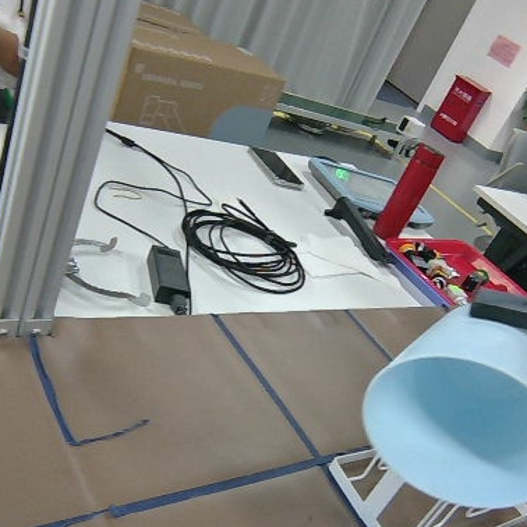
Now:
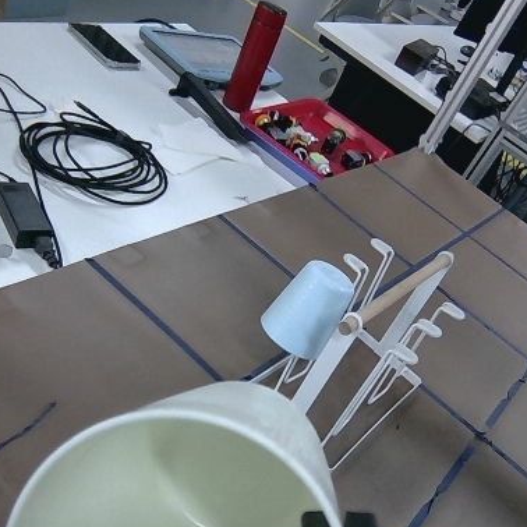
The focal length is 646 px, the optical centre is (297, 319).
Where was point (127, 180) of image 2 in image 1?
[268, 270]
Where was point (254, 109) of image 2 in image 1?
[401, 238]
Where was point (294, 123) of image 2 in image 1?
[438, 256]
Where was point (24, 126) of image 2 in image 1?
[189, 210]
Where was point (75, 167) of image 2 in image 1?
[225, 250]
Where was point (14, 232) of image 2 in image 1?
[156, 286]
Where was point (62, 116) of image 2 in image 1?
[223, 207]
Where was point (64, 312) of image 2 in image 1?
[179, 350]
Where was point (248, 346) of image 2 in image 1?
[347, 426]
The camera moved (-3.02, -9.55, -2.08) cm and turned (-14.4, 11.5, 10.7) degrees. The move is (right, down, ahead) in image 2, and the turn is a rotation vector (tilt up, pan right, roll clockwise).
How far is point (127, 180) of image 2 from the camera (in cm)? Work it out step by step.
Same point in image 1: (268, 270)
Lens distortion: small
Corrected for the turn = (268, 270) rotated by (14.4, -11.5, -10.7) degrees = (104, 116)
Disparity in y = 116 - 180 = -64 px
Pixels from centre = 116 - 319 = -203 px
Depth = (focal length × move down - pixels from centre × move ahead) / disparity = (646 × (-9.55) - (-203) × (-2.08)) / (-64) = (-6169.3 - 422.24) / (-64) = -6591.54 / (-64) = 103.0 cm
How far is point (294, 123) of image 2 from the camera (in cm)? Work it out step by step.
Same point in image 1: (438, 256)
Lens distortion: small
Corrected for the turn = (438, 256) rotated by (14.4, -11.5, -10.7) degrees = (281, 74)
Disparity in y = 74 - 123 = -49 px
Pixels from centre = 74 - 319 = -245 px
Depth = (focal length × move down - pixels from centre × move ahead) / disparity = (646 × (-9.55) - (-245) × (-2.08)) / (-49) = (-6169.3 - 509.6) / (-49) = -6678.9 / (-49) = 136.3 cm
